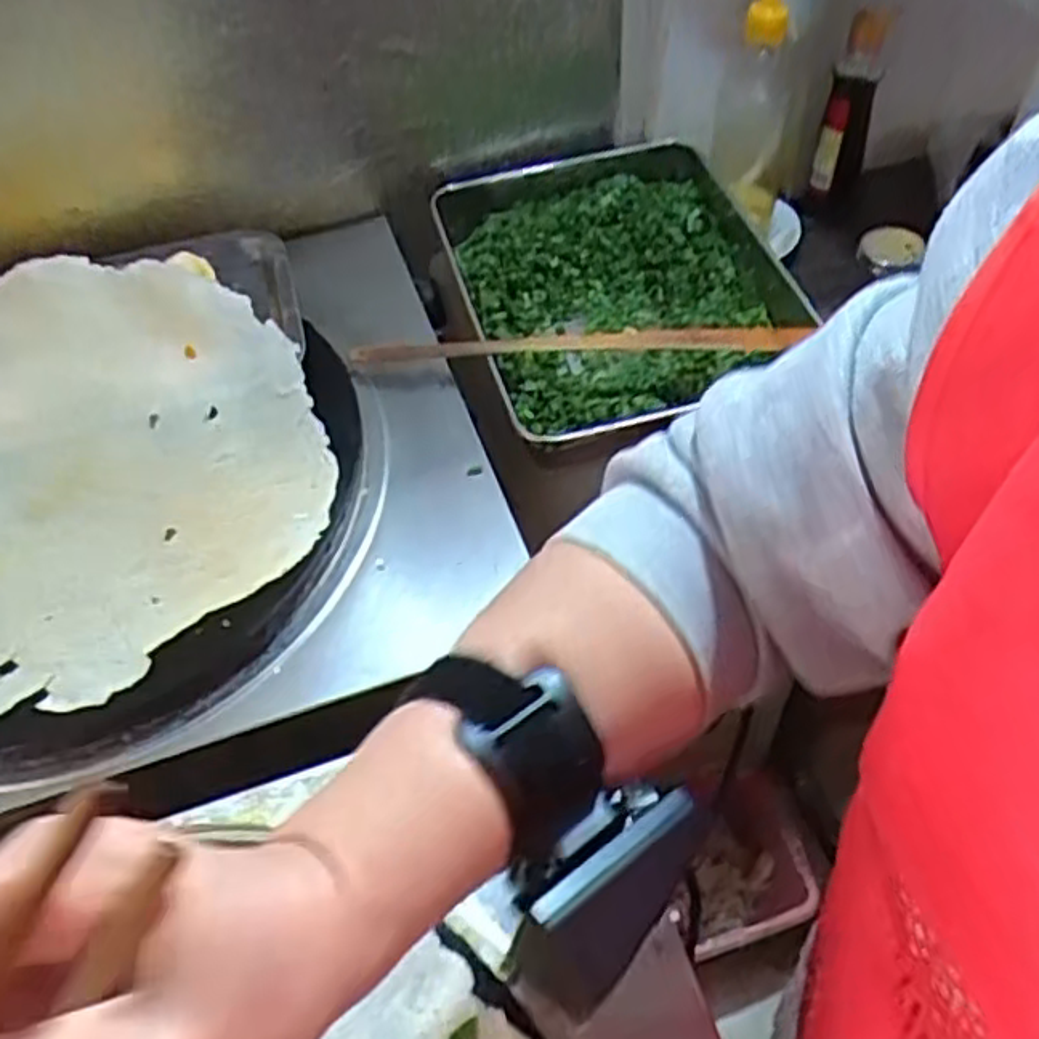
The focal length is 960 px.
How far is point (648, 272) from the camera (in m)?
0.739
